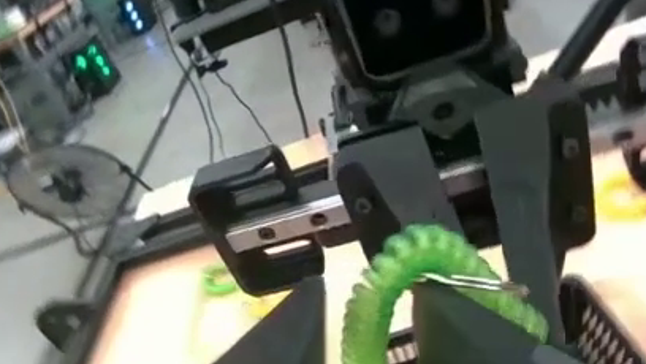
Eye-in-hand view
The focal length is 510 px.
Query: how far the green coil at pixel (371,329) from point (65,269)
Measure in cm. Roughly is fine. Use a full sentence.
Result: In the real scene, the green coil at pixel (371,329) and point (65,269) are separated by 270 cm, point to point.
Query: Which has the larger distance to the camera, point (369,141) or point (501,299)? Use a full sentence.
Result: Of point (369,141) and point (501,299), the one farther from the camera is point (369,141).
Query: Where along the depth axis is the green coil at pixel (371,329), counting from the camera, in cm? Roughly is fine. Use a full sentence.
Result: From the look of it, the green coil at pixel (371,329) is 10 cm from the camera.
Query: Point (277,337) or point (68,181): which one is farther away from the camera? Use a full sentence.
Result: Between point (277,337) and point (68,181), the one lying at greater depth is point (68,181).
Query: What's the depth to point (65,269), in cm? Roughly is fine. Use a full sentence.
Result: From where the picture was taken, point (65,269) is about 245 cm away.
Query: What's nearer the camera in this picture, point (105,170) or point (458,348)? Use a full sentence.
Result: In this photo, of point (105,170) and point (458,348), the one closer to the camera is point (458,348).
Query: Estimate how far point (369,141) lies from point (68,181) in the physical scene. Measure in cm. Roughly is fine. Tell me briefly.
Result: Between point (68,181) and point (369,141), the distance is 252 cm.
